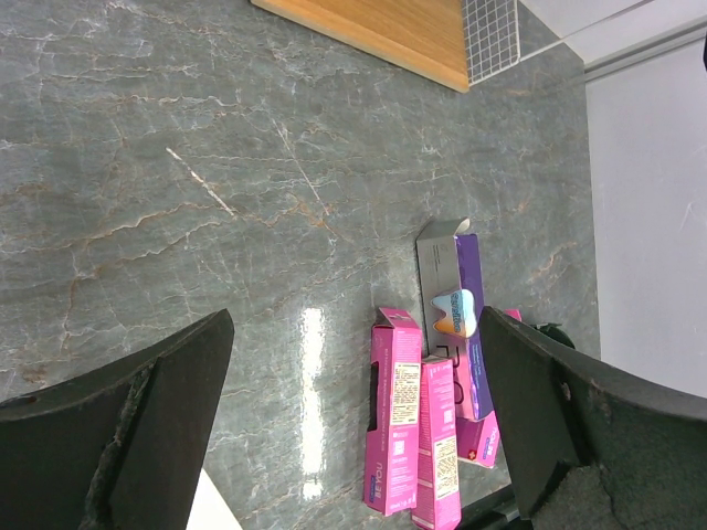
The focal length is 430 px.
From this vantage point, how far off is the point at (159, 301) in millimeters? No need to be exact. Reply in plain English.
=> Its depth is about 288 millimetres.
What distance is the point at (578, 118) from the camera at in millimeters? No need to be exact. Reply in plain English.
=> The camera is 785 millimetres from the point at (578, 118).
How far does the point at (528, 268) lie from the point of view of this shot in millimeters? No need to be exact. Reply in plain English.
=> That's 619 millimetres.
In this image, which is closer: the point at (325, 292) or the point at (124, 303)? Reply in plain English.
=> It's the point at (124, 303).
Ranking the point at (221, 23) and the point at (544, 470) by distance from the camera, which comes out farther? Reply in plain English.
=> It would be the point at (221, 23).
